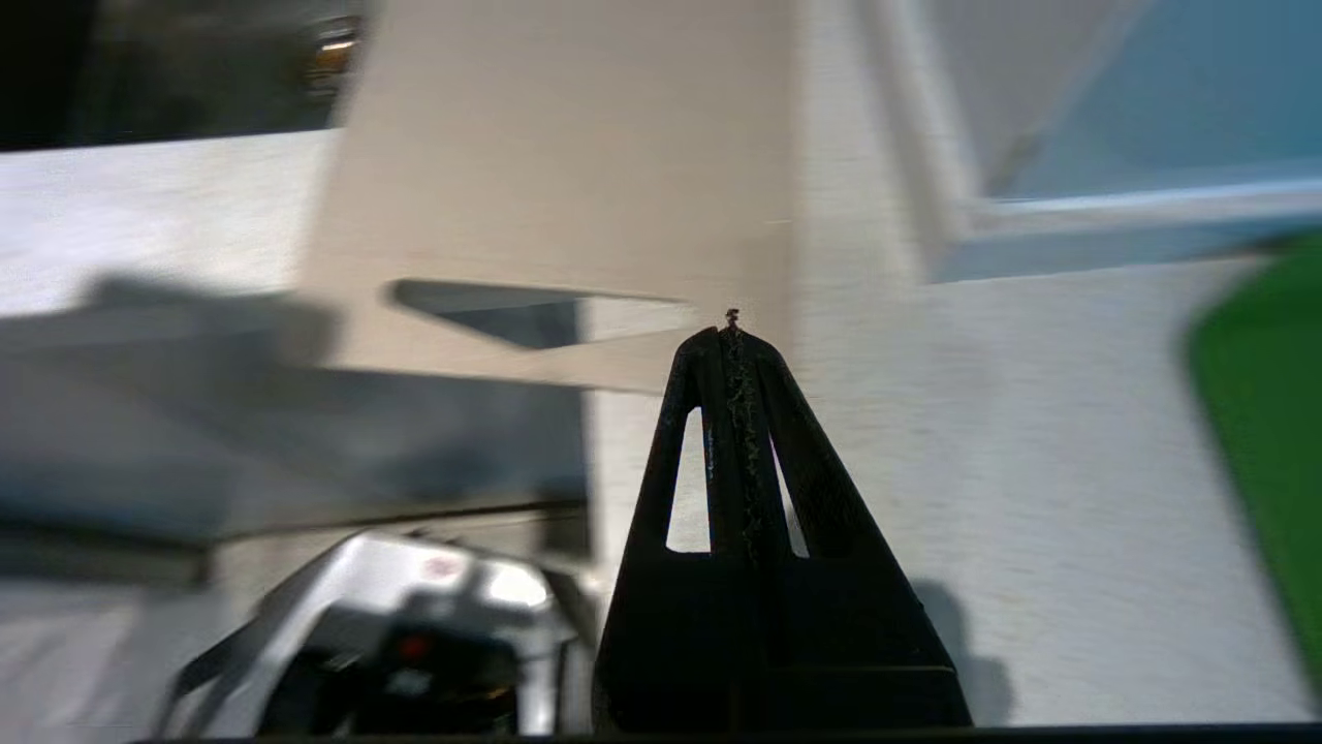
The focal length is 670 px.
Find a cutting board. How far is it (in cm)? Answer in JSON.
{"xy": [566, 156], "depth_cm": 36.1}
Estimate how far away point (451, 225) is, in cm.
34.8
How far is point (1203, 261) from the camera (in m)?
0.34
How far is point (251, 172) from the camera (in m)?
0.36
